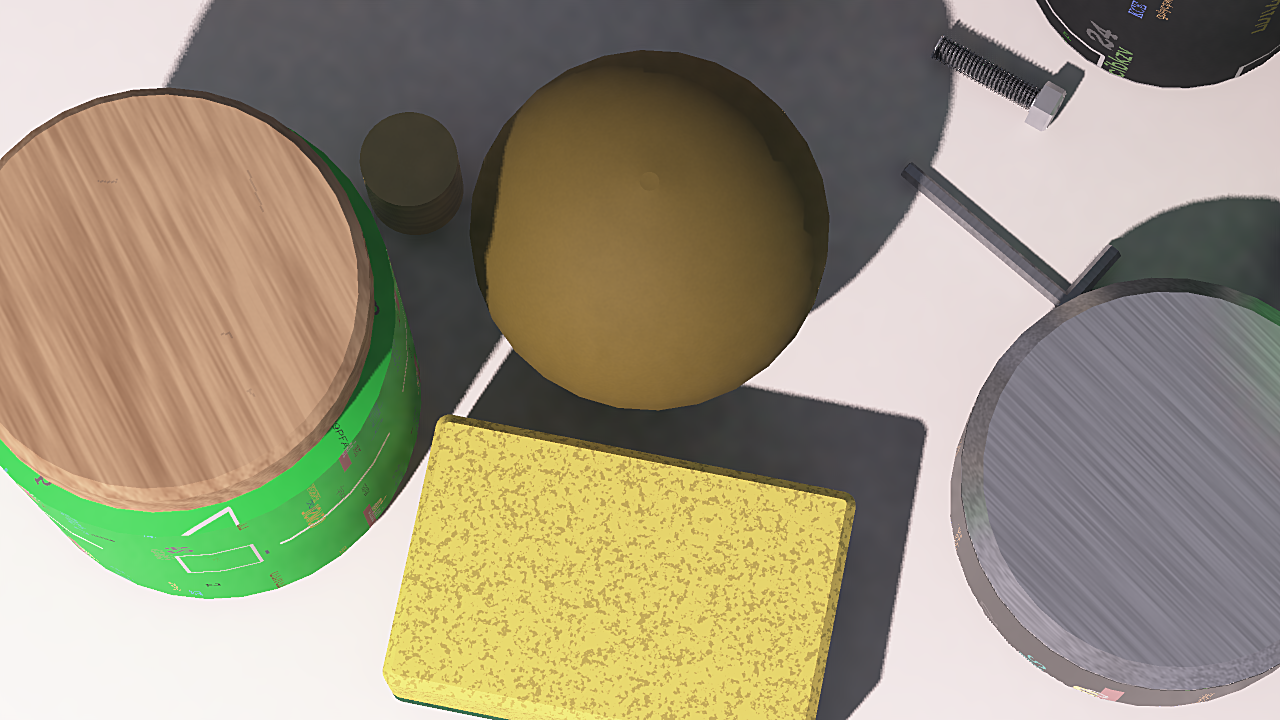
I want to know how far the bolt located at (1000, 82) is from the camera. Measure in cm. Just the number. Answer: 73.7
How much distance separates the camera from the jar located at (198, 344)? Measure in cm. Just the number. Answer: 62.7
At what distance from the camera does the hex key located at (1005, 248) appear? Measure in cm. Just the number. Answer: 73.1
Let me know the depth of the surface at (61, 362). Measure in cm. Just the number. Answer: 62.7
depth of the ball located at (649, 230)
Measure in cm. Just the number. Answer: 66.1
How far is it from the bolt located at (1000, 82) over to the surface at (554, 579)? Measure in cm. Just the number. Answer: 14.9
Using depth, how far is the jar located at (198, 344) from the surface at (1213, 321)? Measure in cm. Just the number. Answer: 20.9
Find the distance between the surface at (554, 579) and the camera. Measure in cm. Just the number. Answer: 68.9
